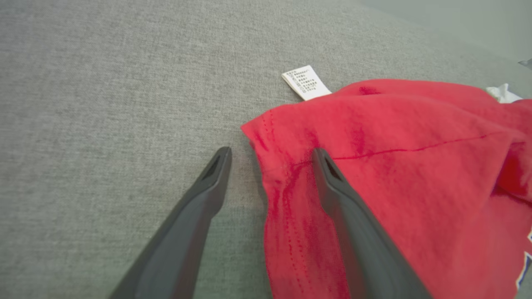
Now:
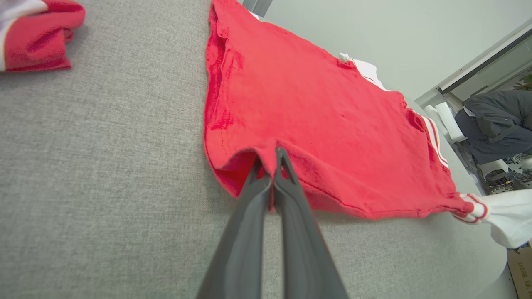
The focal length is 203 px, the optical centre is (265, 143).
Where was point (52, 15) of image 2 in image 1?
out of view
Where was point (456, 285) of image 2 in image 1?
out of view
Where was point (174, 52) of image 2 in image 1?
[64, 170]
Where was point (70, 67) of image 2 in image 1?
out of view
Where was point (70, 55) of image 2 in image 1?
out of view
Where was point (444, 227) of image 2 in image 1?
out of view
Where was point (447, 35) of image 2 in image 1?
out of view
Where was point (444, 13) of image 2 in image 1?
out of view
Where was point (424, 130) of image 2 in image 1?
out of view
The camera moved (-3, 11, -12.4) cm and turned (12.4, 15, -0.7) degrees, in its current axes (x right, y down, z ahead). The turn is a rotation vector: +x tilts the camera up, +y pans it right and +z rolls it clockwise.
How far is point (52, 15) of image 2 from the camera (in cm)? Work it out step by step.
Same point in image 1: out of view, so can't triangulate
Depth by eye ≈ 11.9 cm
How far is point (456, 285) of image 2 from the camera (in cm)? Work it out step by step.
Same point in image 1: out of view, so can't triangulate
Depth by eye ≈ 24.1 cm
